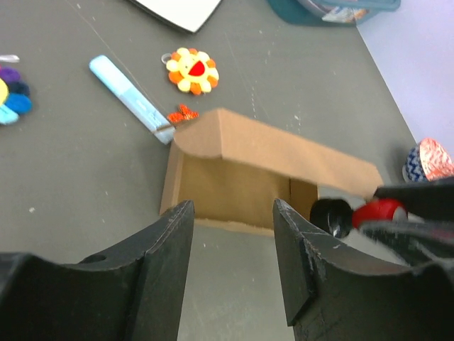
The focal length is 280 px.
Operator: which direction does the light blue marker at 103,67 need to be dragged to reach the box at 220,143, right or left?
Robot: right
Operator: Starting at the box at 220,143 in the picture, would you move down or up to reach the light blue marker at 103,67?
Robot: up
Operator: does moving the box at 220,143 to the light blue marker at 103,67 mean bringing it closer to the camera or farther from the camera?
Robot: farther
